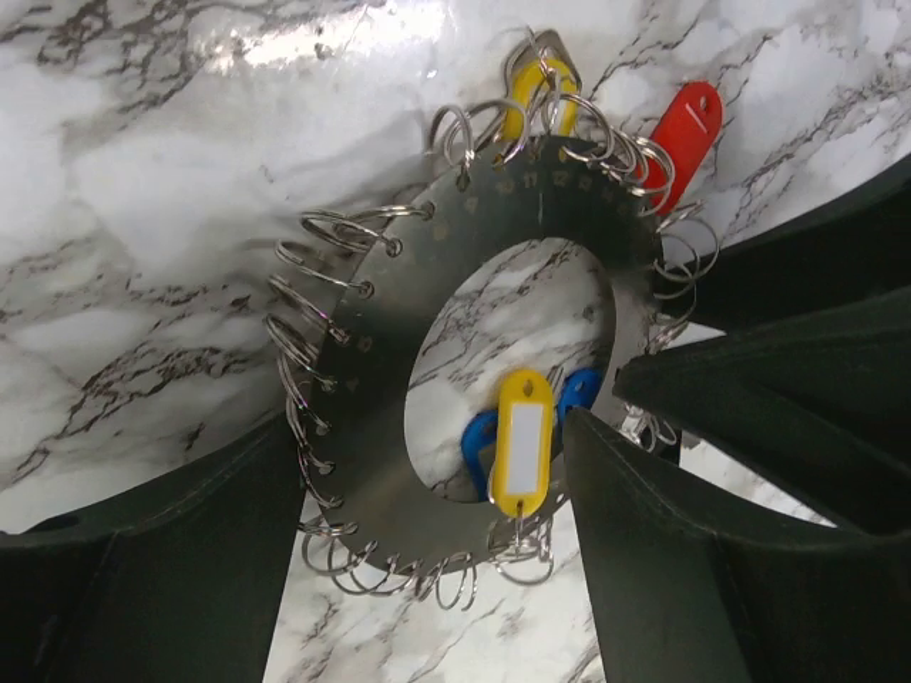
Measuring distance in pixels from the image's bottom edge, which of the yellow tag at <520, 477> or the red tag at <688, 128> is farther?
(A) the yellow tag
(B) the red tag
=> B
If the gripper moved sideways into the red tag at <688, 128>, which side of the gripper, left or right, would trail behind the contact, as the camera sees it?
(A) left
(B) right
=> A
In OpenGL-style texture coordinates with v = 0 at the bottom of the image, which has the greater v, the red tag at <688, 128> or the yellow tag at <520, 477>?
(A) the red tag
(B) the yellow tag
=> A
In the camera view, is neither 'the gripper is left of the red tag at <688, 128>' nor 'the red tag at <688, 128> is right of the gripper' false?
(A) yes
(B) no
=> A
